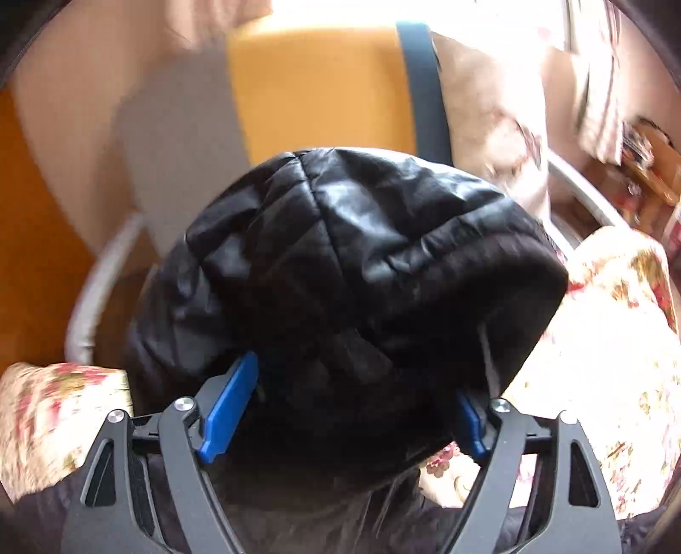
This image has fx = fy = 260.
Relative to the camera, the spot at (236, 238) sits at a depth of 9 cm.
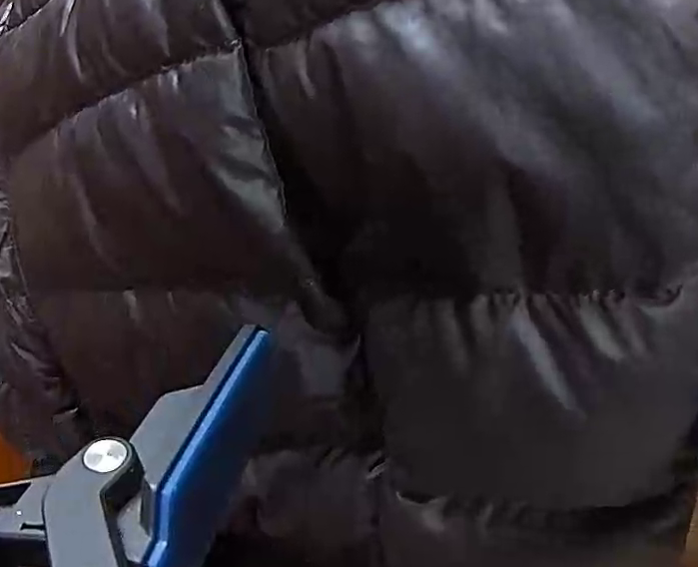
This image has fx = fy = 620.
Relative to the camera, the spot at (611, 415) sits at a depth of 9 cm.
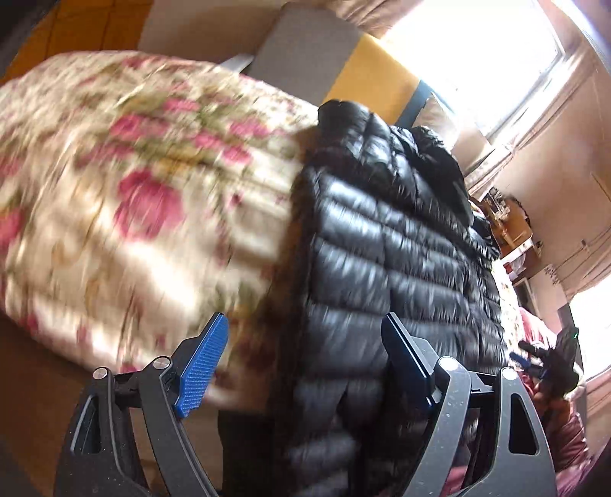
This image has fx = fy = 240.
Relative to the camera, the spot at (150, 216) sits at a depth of 15 cm.
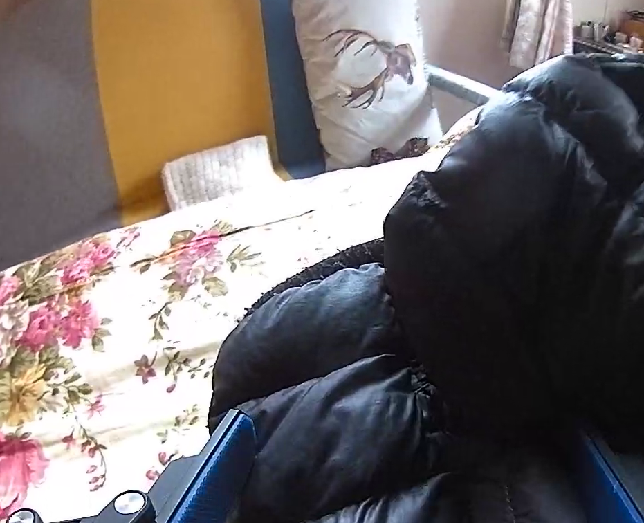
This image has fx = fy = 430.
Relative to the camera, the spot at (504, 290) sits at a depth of 10 cm.
